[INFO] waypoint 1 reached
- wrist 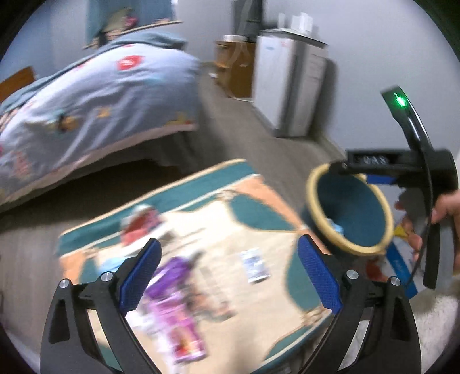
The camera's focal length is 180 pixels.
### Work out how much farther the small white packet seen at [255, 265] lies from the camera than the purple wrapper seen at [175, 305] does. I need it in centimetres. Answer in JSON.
{"estimate_cm": 5.7}

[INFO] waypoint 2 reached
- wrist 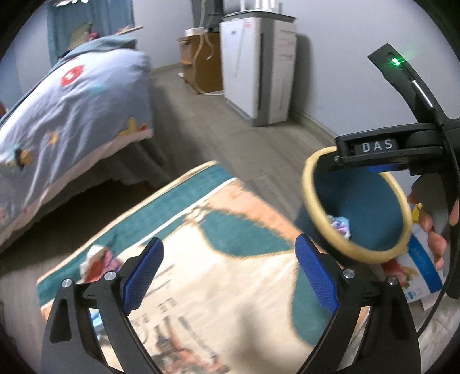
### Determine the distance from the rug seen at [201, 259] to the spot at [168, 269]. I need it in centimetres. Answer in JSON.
{"estimate_cm": 5.0}

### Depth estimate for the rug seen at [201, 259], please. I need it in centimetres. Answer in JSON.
{"estimate_cm": 22.9}

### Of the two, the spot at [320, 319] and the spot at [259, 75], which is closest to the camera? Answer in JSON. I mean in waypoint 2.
{"estimate": "spot at [320, 319]"}

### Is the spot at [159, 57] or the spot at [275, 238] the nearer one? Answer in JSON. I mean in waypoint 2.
{"estimate": "spot at [275, 238]"}

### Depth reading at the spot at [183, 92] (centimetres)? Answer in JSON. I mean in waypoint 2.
{"estimate_cm": 128.5}

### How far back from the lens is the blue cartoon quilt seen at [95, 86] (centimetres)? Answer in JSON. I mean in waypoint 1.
{"estimate_cm": 33.7}

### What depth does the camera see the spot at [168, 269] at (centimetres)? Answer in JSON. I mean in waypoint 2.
{"estimate_cm": 22.0}

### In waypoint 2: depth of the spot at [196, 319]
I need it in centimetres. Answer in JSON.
{"estimate_cm": 17.7}

